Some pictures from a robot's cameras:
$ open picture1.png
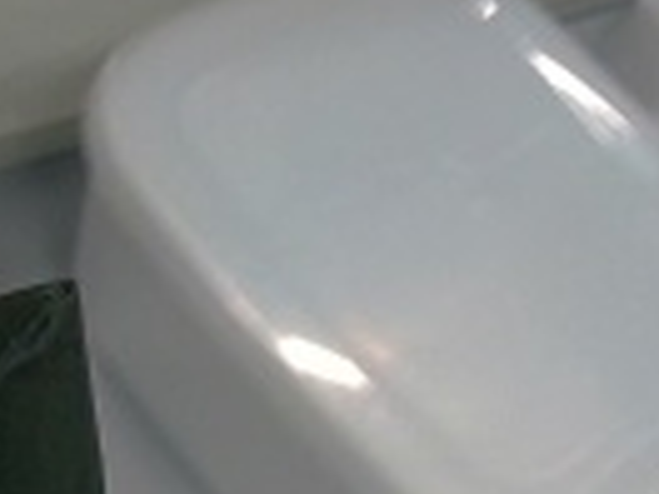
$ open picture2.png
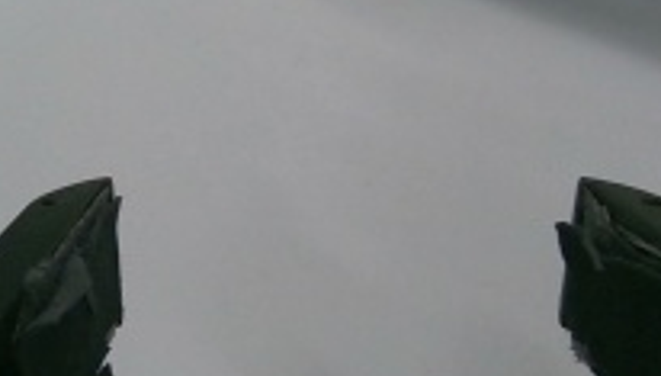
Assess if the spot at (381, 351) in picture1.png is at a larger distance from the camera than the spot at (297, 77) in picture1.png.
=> No
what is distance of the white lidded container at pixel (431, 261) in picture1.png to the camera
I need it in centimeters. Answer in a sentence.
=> The z-distance from the camera to the white lidded container at pixel (431, 261) in picture1.png is 19.2 centimeters.
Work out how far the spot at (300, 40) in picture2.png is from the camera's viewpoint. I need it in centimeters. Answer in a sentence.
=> The camera's distance to the spot at (300, 40) in picture2.png comes out to 24.6 centimeters.
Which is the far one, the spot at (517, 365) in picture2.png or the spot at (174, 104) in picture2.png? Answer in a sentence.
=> Depth comparison of the spot at (517, 365) in picture2.png and the spot at (174, 104) in picture2.png: the farther is the spot at (174, 104) in picture2.png.
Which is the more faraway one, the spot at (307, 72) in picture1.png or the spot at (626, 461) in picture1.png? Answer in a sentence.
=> Between the spot at (626, 461) in picture1.png and the spot at (307, 72) in picture1.png, the one that lies farther from the camera is the spot at (307, 72) in picture1.png.
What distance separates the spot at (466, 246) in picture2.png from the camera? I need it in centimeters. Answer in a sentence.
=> The camera is separated from the spot at (466, 246) in picture2.png by 19.3 centimeters.
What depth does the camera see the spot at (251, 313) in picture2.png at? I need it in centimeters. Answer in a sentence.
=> From the lens, the spot at (251, 313) in picture2.png is about 18.9 centimeters away.
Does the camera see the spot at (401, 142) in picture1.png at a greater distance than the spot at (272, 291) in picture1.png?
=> Yes
